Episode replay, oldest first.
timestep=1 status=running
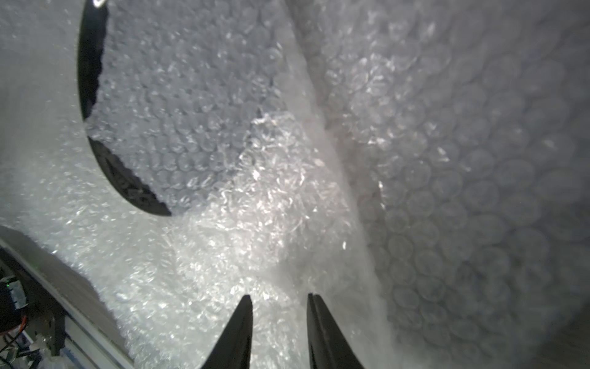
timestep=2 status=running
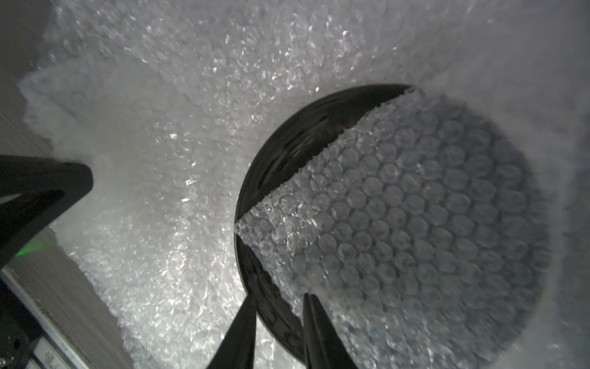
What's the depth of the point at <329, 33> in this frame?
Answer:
11.6 cm.
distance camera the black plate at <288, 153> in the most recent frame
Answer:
Estimated at 12.0 cm.
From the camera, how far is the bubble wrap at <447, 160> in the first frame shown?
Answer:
That's 7.5 cm.
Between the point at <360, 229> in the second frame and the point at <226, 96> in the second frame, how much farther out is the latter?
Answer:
Roughly 3.1 cm farther from the camera.
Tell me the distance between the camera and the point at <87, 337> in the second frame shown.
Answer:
19.2 cm from the camera.
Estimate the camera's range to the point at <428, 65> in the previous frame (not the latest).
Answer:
Its depth is about 7.2 cm.
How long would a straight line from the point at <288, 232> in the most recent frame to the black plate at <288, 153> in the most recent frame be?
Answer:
I'd say 4.1 cm.
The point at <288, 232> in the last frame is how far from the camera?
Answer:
The camera is 10.9 cm from the point at <288, 232> in the last frame.
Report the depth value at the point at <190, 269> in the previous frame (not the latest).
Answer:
13.9 cm, roughly.
